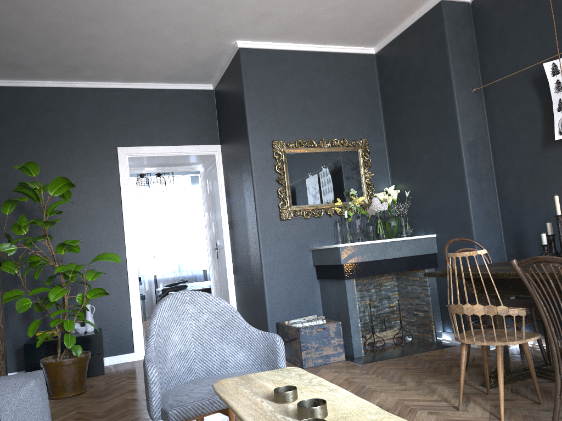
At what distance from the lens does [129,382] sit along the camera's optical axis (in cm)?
412

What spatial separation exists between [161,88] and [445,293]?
3.73 metres

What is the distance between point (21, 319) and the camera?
480 centimetres

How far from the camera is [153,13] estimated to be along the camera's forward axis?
3965 mm

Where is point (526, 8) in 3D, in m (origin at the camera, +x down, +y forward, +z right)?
(-1.60, 3.72, 1.88)

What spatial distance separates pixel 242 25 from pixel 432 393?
11.0 ft

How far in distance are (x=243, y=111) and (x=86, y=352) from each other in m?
2.58

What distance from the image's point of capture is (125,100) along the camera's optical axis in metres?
5.37

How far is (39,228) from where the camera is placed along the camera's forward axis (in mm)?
4939

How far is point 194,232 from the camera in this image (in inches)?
393

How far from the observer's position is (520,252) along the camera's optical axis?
394 centimetres

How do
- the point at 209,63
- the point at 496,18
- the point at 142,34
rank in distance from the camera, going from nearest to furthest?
the point at 496,18 < the point at 142,34 < the point at 209,63

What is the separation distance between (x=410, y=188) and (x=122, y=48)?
305cm

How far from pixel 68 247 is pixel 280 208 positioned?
73.8 inches

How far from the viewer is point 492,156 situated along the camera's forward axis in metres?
4.15

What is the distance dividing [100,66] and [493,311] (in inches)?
167

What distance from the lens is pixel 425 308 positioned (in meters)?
4.51

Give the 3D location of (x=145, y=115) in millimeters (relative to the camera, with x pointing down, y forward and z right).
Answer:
(-1141, 5420, -1513)

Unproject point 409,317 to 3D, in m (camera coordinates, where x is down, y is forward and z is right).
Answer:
(0.97, 4.77, 1.25)

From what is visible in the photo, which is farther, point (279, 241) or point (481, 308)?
point (279, 241)

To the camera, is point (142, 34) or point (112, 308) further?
point (112, 308)

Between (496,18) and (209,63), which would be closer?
(496,18)

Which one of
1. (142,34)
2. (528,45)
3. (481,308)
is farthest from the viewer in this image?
(142,34)
